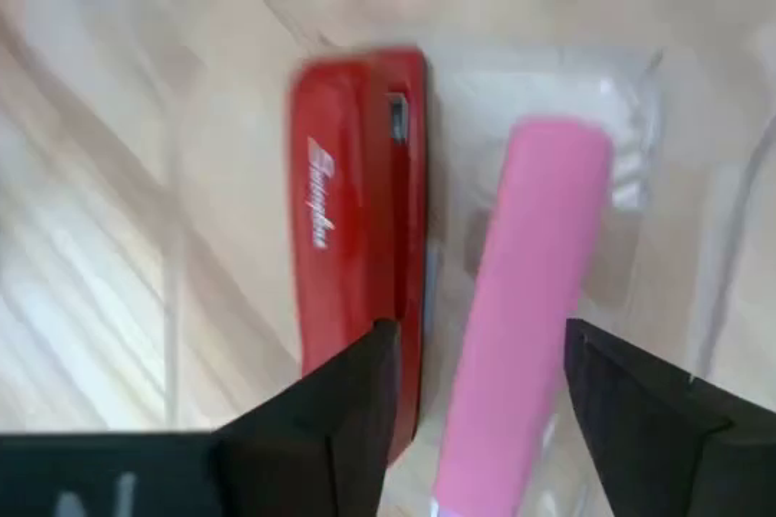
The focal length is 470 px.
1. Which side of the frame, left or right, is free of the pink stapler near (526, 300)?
Left
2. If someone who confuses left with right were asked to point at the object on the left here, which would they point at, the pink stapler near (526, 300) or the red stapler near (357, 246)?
The pink stapler
